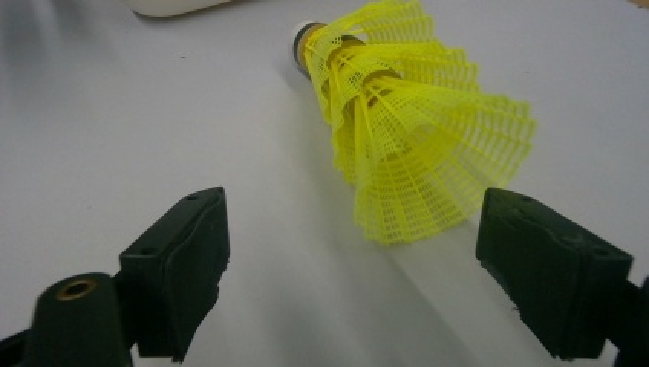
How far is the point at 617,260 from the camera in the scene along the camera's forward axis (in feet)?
0.201

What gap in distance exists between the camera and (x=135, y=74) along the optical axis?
0.198 m

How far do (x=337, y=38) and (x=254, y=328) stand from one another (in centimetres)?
11.8

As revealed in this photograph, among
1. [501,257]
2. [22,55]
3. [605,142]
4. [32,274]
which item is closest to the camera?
[501,257]

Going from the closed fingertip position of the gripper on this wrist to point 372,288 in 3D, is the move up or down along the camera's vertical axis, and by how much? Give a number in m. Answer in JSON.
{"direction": "down", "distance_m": 0.032}

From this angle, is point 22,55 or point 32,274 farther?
point 22,55

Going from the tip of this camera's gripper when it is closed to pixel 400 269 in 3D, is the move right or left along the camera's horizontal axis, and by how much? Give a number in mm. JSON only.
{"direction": "right", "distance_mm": 20}

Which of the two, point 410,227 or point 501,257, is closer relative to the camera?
point 501,257

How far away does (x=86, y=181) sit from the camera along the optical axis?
6.02 inches

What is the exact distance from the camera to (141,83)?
19.3cm

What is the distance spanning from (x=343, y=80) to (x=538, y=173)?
101mm

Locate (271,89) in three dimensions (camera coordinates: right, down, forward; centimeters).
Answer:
(-3.0, -5.3, 18.8)

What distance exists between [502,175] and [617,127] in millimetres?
77

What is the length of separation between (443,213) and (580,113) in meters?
0.105

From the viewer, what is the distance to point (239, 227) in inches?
5.46

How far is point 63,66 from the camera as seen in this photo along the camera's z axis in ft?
0.667

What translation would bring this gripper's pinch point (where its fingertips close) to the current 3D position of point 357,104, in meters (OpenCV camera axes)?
(0.003, -0.035, 0.007)

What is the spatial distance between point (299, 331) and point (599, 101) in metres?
0.196

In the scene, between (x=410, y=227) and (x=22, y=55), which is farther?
(x=22, y=55)

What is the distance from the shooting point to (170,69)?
20.0cm

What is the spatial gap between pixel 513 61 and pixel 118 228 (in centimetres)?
23.0

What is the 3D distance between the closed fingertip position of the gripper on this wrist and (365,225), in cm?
2.9

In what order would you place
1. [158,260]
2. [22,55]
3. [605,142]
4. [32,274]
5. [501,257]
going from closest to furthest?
1. [158,260]
2. [501,257]
3. [32,274]
4. [605,142]
5. [22,55]

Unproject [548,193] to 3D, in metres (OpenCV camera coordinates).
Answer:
(0.100, 0.004, 0.146)

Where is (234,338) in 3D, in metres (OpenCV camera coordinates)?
(-0.031, 0.053, 0.114)

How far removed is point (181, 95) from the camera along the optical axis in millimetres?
186

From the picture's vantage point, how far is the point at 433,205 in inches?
5.54
